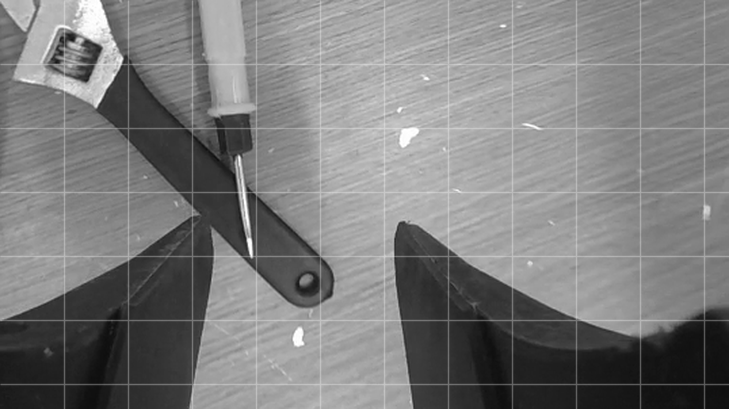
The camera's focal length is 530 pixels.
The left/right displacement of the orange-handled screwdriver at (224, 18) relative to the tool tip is three centimetres to the left.
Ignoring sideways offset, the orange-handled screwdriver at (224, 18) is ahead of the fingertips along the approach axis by nine centimetres.
